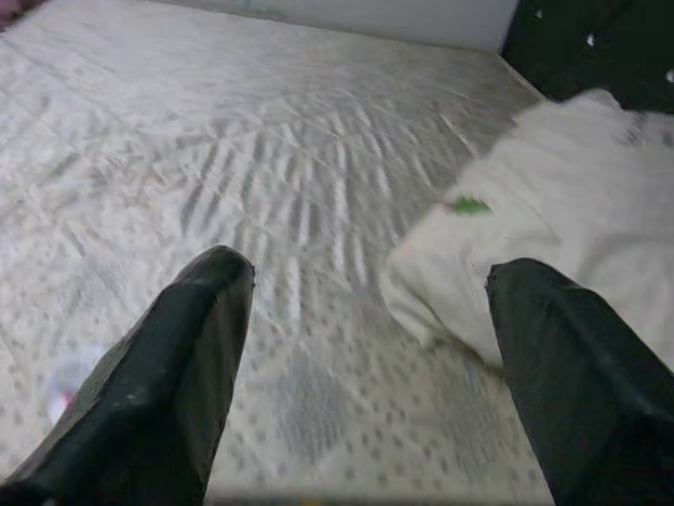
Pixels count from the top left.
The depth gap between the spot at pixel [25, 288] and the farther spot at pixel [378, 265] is 4.3 inches.
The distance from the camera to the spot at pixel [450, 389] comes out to 16.6 inches.
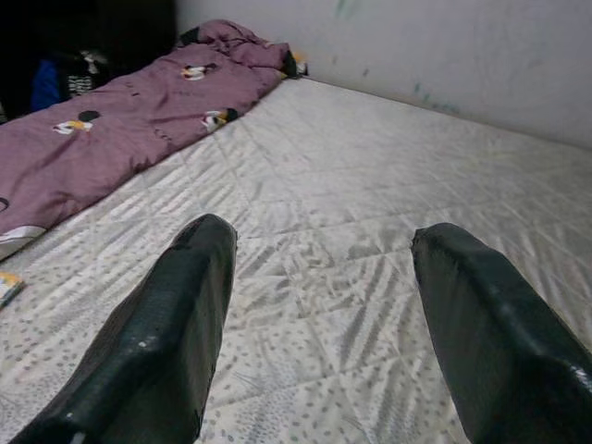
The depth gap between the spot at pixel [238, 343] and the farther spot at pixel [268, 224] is 7.8 inches.
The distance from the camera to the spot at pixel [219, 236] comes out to 3.4 inches.
